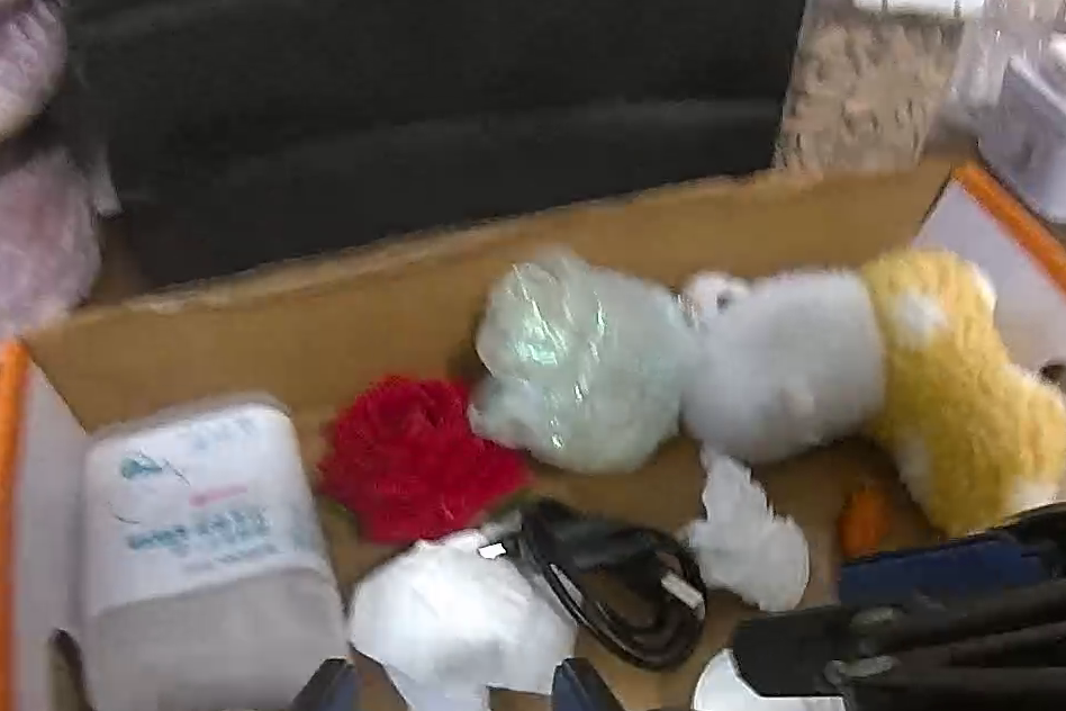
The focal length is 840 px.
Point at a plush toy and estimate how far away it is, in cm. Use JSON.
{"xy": [892, 384], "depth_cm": 23.3}
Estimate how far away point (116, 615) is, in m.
0.191
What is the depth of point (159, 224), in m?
0.278
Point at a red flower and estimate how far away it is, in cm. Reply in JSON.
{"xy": [414, 466], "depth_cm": 23.2}
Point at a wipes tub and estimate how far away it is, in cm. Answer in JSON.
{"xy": [204, 551], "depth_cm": 20.0}
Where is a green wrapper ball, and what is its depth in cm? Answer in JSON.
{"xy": [576, 378], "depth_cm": 22.2}
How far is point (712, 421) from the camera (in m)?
0.239
